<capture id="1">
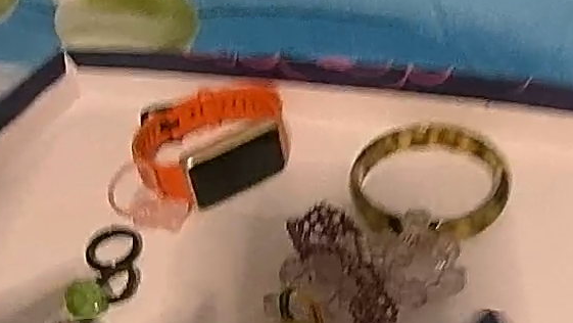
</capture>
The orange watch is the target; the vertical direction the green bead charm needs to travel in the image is up.
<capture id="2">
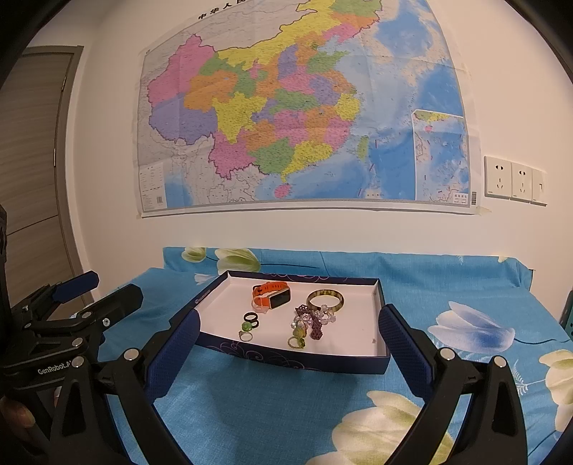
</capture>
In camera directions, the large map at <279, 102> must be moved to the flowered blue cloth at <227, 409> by 4.5 cm to the left, 47.2 cm down and 21.2 cm back.
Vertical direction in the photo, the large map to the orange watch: down.
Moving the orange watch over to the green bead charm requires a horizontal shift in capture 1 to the left.
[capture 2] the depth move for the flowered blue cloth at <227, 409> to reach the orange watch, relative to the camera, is farther
